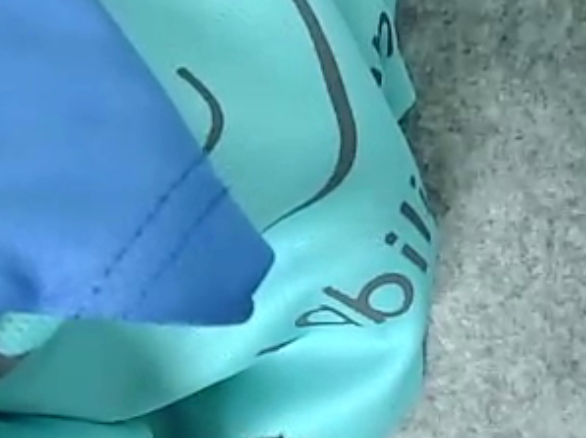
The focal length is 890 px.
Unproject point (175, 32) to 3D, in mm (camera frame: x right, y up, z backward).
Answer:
(-19, 31, -154)

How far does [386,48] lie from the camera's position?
199 millimetres

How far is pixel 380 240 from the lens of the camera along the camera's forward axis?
0.17 meters

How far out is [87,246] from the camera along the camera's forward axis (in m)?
0.12

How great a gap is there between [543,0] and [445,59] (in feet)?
0.09

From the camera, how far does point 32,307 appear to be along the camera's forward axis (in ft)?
0.38

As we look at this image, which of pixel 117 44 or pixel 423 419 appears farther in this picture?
pixel 423 419

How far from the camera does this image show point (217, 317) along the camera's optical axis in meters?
0.12

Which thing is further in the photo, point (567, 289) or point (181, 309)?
point (567, 289)

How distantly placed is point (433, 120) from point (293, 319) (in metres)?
0.07

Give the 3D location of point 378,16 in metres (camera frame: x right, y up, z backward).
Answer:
(0.018, 0.042, -0.189)

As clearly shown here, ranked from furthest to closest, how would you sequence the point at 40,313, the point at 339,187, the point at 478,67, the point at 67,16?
the point at 478,67, the point at 339,187, the point at 67,16, the point at 40,313

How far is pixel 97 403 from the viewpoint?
0.579 feet

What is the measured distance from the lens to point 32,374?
0.16 m

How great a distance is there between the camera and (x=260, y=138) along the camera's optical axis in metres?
0.15

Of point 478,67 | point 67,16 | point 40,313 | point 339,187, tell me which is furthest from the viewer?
point 478,67

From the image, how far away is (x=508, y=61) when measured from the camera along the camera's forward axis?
223 mm

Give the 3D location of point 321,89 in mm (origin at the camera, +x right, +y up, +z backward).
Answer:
(5, 23, -159)

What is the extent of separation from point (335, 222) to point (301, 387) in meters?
0.05

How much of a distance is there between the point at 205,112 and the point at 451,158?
96mm

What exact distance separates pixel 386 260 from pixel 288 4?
50 millimetres

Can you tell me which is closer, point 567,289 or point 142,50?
point 142,50

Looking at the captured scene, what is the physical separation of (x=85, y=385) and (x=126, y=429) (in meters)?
0.02
